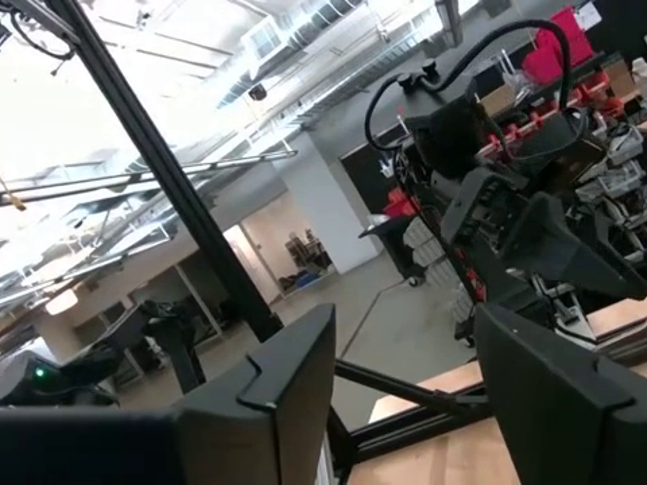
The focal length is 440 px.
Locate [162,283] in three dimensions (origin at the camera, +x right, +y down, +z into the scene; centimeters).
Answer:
(-189.6, 48.9, 535.3)

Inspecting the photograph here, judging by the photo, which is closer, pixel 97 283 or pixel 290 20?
pixel 290 20

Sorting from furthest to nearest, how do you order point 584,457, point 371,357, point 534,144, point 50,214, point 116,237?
point 116,237 > point 50,214 > point 371,357 > point 534,144 > point 584,457

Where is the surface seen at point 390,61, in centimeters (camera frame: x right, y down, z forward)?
(74.5, -200.6, 478.7)

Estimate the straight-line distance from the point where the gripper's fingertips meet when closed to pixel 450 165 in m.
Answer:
0.30

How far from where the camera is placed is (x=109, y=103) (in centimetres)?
70.4

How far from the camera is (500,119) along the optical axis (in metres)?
2.00

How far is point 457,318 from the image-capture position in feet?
9.82

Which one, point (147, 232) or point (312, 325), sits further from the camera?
point (147, 232)

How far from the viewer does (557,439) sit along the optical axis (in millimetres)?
67

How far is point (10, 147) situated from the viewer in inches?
136.96

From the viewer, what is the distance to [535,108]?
1.93m

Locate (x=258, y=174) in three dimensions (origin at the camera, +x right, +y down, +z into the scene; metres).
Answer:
(-0.810, -0.858, 5.614)

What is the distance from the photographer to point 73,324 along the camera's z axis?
5.29 metres

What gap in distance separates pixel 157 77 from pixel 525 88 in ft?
9.93

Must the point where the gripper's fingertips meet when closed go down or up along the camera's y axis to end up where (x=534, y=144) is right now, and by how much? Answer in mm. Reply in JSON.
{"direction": "up", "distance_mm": 98}

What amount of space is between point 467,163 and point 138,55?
3693 mm

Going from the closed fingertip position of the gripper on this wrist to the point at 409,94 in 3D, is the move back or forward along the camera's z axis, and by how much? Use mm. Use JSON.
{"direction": "forward", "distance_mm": 274}

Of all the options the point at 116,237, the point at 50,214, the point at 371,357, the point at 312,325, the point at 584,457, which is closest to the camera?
the point at 584,457

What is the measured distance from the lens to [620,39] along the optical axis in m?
3.43

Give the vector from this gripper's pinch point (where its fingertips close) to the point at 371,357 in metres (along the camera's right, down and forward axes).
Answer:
(0.354, 0.869, 3.233)

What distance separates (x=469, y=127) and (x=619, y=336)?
0.45 meters

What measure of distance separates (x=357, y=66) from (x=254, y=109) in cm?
121.1

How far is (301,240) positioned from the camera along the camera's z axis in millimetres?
5632

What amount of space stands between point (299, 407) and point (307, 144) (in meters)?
5.67

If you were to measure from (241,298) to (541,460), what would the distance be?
2.192ft

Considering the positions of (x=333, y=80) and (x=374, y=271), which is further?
(x=374, y=271)
